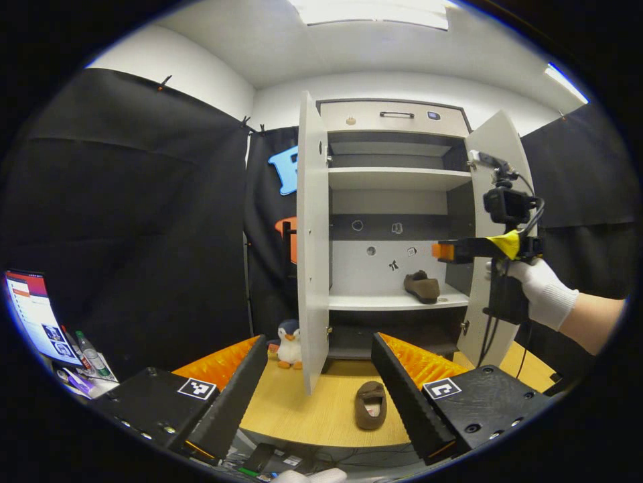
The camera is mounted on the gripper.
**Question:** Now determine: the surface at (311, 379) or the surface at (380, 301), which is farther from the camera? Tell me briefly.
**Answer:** The surface at (380, 301) lies farther out.

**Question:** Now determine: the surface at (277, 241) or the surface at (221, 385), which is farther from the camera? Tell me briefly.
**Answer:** The surface at (277, 241) lies farther out.

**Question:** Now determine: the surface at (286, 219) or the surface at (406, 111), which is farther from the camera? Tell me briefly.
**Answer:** The surface at (286, 219) lies farther out.

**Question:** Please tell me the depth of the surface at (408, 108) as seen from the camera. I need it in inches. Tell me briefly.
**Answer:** Its depth is about 21.9 inches.

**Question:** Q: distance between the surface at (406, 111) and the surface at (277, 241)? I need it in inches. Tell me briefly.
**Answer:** 38.3 inches or so.

